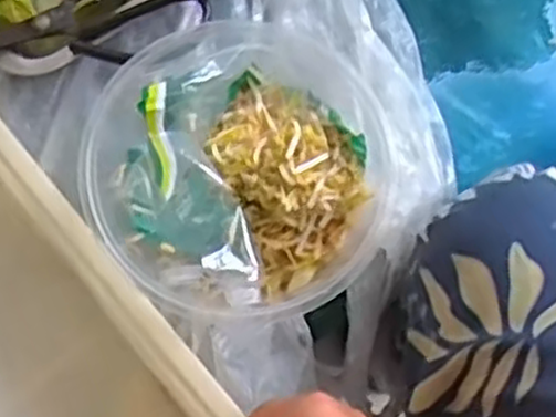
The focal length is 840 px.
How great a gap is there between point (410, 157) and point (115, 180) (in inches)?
6.78

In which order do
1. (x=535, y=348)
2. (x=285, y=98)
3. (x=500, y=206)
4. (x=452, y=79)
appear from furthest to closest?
(x=452, y=79) > (x=285, y=98) > (x=500, y=206) > (x=535, y=348)

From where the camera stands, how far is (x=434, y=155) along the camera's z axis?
0.497 m

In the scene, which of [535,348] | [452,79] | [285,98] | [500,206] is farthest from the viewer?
[452,79]

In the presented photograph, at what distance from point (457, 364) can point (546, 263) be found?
0.215 ft

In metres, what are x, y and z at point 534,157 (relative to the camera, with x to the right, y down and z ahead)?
(0.158, -0.032, 0.523)

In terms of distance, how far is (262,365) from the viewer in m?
0.487

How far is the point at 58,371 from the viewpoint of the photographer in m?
0.521

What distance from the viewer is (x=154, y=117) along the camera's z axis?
17.01 inches

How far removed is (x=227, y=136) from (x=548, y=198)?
6.90 inches

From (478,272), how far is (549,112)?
16.7 cm

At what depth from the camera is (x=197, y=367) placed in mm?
433

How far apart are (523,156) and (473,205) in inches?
3.98

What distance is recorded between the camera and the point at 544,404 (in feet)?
1.246

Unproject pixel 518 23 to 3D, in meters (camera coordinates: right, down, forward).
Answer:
(0.157, -0.120, 0.548)

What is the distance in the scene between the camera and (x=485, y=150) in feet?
1.719

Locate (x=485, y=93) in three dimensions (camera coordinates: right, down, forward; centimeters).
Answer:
(13.3, -7.4, 53.8)

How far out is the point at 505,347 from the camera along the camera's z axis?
39.6cm

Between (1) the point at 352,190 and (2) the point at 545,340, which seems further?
(1) the point at 352,190

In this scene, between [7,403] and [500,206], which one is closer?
[500,206]

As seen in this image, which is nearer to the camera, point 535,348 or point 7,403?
point 535,348

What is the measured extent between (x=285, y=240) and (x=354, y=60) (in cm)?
12.7

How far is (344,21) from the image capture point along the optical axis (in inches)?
20.88
